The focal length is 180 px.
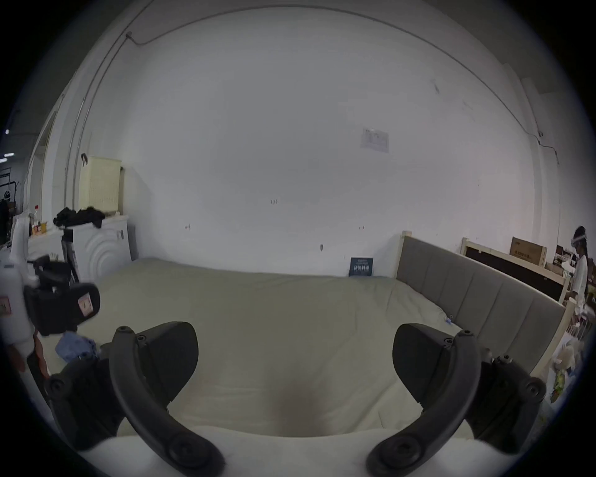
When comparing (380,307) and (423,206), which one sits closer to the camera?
(380,307)

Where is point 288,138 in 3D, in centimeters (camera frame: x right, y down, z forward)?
(-6.4, -65.1, 102.8)

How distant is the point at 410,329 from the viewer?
72 millimetres

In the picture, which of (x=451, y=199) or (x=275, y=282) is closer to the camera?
(x=275, y=282)

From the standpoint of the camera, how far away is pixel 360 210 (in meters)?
1.133

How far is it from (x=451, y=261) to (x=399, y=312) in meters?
0.353

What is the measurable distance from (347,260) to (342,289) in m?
0.300

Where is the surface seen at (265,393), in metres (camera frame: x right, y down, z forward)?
(-0.083, 0.394, 0.332)

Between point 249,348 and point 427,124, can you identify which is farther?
point 427,124

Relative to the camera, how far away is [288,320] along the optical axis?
65.1 centimetres

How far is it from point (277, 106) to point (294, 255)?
103.9cm

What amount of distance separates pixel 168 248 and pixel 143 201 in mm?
467

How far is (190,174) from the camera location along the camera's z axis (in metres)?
1.051

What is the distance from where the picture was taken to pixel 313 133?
1.023 meters

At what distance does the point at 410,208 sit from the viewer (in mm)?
1134

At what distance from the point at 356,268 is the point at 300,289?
1.629ft

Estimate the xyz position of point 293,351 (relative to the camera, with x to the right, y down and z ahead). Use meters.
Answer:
(-0.016, 0.361, 0.495)

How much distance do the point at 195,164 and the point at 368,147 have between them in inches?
47.82

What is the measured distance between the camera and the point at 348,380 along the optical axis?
0.380m

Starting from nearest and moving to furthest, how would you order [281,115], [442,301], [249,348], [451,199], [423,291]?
[249,348]
[442,301]
[423,291]
[281,115]
[451,199]

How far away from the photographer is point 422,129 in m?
1.006

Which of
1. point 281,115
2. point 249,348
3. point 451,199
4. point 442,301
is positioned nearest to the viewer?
point 249,348

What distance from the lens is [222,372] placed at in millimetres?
370
